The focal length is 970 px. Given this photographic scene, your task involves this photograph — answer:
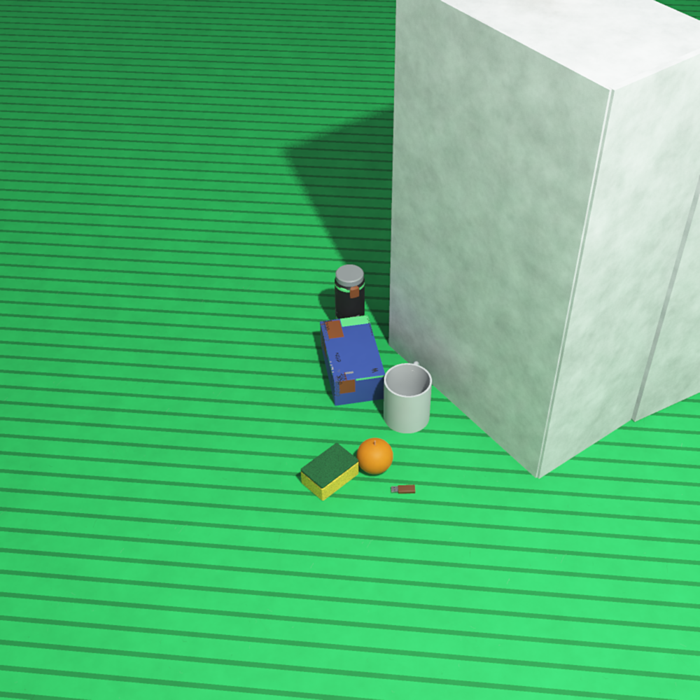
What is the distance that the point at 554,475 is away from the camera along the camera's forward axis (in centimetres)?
172.4

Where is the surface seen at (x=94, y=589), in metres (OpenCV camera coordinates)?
(-0.414, 0.388, 1.566)

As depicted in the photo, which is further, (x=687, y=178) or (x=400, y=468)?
(x=400, y=468)

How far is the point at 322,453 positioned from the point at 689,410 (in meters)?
0.708

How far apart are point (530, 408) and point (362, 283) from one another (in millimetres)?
455

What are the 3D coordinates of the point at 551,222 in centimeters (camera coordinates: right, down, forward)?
(29.1, -18.3, 139.2)

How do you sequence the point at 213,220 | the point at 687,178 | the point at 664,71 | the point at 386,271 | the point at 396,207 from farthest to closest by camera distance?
the point at 213,220, the point at 386,271, the point at 396,207, the point at 687,178, the point at 664,71

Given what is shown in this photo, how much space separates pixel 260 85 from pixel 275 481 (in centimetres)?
144.2

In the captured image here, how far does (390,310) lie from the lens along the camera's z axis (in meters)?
1.906

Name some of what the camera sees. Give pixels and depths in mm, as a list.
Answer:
- jar (349, 292): 1904 mm
- plug (403, 489): 1696 mm

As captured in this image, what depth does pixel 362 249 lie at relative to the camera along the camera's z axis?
2206 millimetres

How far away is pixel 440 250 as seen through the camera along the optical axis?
1.665 metres

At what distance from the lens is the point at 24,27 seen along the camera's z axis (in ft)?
10.011

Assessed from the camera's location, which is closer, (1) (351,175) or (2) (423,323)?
(2) (423,323)

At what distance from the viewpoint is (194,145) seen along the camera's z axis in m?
2.536

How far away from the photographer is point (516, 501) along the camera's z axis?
168.4 cm

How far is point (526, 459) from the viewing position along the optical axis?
1.721 meters

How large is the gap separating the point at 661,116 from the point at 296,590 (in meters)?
0.903
